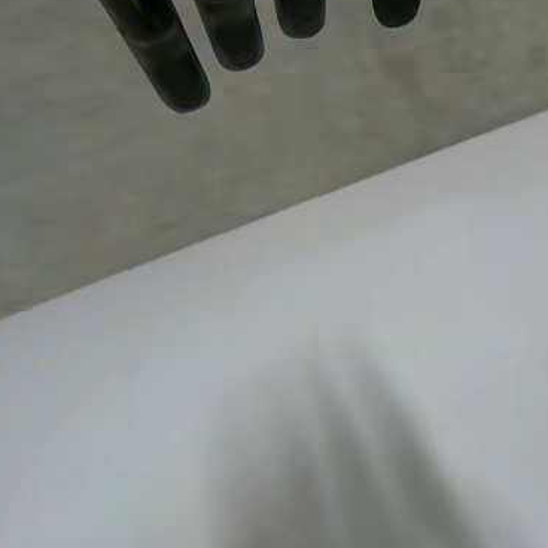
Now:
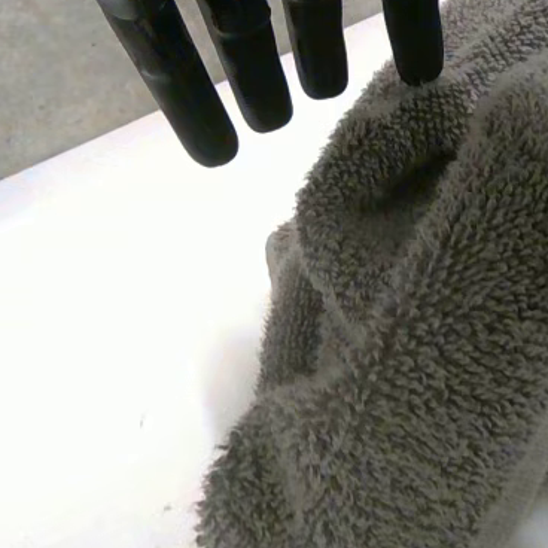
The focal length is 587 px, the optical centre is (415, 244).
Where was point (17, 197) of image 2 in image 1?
[243, 254]
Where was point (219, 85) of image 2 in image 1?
[422, 160]
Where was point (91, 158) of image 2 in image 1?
[308, 222]
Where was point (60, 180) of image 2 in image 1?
[283, 242]
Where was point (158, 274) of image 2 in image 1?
[443, 359]
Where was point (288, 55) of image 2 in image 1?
[486, 136]
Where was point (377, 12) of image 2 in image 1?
out of view
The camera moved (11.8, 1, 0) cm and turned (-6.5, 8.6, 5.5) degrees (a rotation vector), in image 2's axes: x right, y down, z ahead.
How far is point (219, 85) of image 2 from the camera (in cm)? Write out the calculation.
In image 1: (422, 160)
Lens distortion: small
Without the rotation = (422, 160) rotated by (6.5, -8.6, -5.5) degrees = (321, 93)
Shift in x = 321 - 219 = 102 px
Pixels from centre = 321 - 415 = -94 px
Depth = (focal length * move right - pixels from centre * move ahead) / shift = (587 * 11.8 - (-94) * 0) / 102 = (6926.6 - 0) / 102 = 6926.6 / 102 = 67.9 cm
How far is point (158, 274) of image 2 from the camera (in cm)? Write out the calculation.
In image 1: (443, 359)
Lens distortion: small
Without the rotation = (443, 359) rotated by (6.5, -8.6, -5.5) degrees = (363, 292)
Shift in x = 363 - 158 = 205 px
Pixels from centre = 363 - 415 = -52 px
Depth = (focal length * move right - pixels from centre * move ahead) / shift = (587 * 11.8 - (-52) * 0) / 205 = (6926.6 - 0) / 205 = 6926.6 / 205 = 33.8 cm
